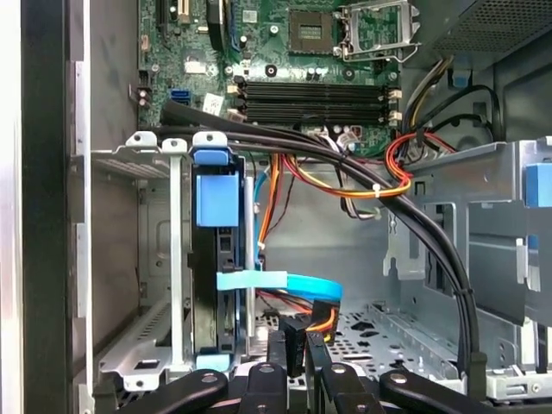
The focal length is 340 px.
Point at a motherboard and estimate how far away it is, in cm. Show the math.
Pixel: (261, 62)
Opposite edges: (140, 50), (396, 84)
Apparent span = sqrt((396 - 140)^2 + (84 - 50)^2) = 258 px
Actual span ≈ 24.2 cm
Depth = focal length * actual span / apparent span = 340 * 24.2 / 258 = 31.9 cm
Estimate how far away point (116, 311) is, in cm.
24.7
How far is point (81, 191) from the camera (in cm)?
16.0
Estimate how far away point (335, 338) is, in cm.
26.8
